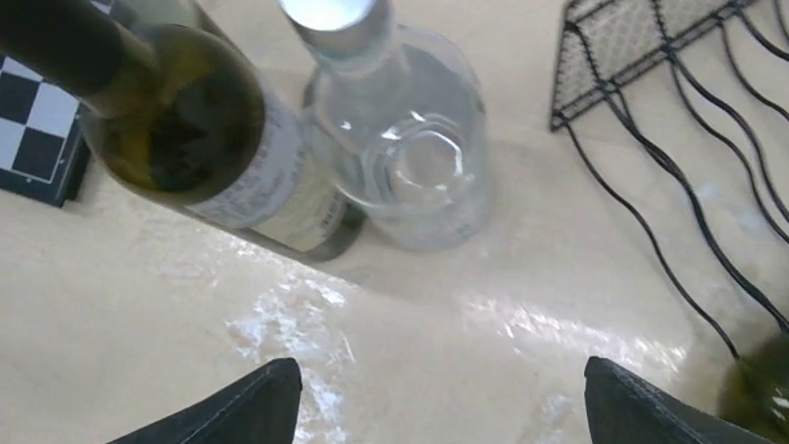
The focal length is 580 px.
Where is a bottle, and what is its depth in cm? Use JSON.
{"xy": [189, 132], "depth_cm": 21.7}
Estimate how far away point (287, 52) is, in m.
0.434
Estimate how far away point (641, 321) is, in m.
0.390
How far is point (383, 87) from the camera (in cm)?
22.2
